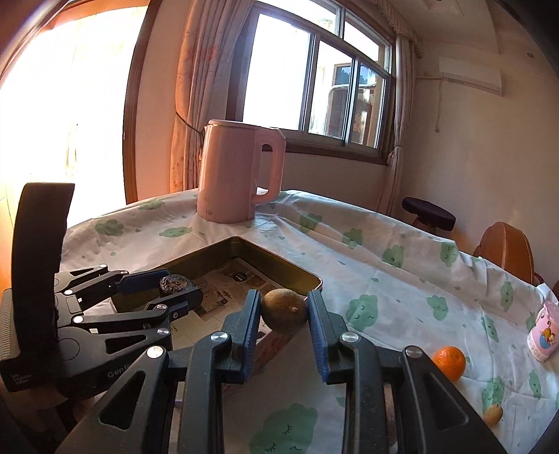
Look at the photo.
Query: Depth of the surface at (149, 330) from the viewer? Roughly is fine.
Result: 10 centimetres
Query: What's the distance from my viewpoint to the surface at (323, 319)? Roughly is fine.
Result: 9 centimetres
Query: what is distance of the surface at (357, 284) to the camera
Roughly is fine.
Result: 30 centimetres
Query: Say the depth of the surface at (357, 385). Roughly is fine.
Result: 5 centimetres
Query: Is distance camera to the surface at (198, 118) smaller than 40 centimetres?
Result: No
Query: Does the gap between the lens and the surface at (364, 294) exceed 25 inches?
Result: No
